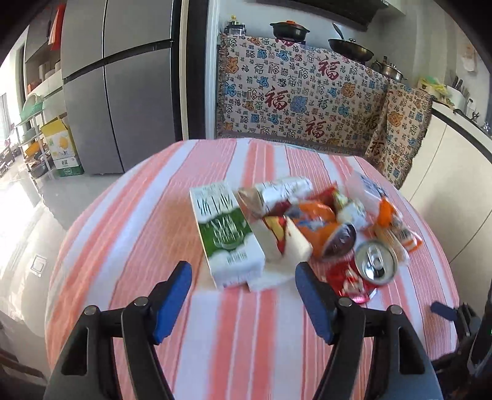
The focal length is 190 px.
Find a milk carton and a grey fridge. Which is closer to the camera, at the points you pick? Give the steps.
Milk carton: at (234, 254), depth: about 15.0 cm
Grey fridge: at (120, 74), depth: about 60.6 cm
Depths: 15.0 < 60.6
Answer: milk carton
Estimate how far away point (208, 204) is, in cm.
19.4
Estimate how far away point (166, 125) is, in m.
0.845
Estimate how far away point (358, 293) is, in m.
0.141
